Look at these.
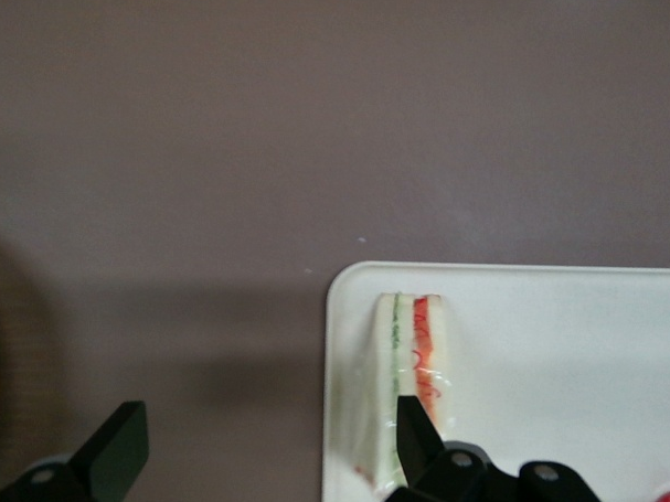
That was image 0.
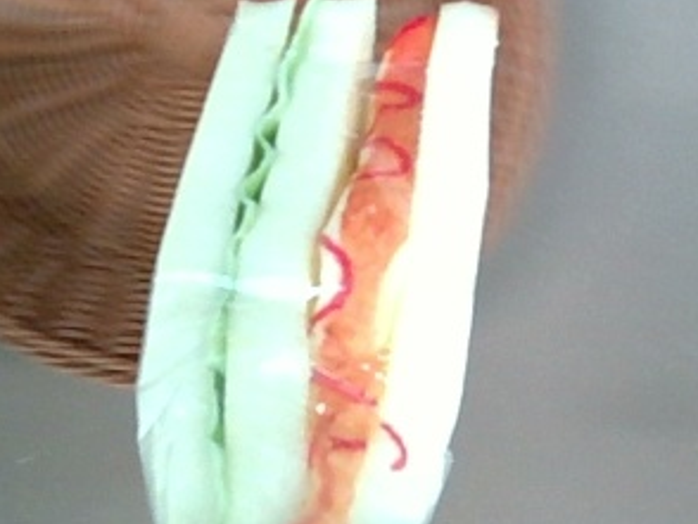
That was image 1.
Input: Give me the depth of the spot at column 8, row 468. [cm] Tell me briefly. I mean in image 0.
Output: 34.5 cm or so.
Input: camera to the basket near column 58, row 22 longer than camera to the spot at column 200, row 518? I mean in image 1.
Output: yes
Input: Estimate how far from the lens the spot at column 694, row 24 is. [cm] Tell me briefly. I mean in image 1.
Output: It's 39.7 cm away.
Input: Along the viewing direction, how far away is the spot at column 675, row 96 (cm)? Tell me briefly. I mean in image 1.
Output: Looks like 40.7 cm.
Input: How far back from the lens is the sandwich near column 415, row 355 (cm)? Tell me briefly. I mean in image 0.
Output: It's roughly 30.6 cm from the lens.
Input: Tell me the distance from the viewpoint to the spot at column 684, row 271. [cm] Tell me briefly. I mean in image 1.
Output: The depth is 43.2 cm.
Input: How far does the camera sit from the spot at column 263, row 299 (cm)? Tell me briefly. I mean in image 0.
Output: Around 34.9 cm.
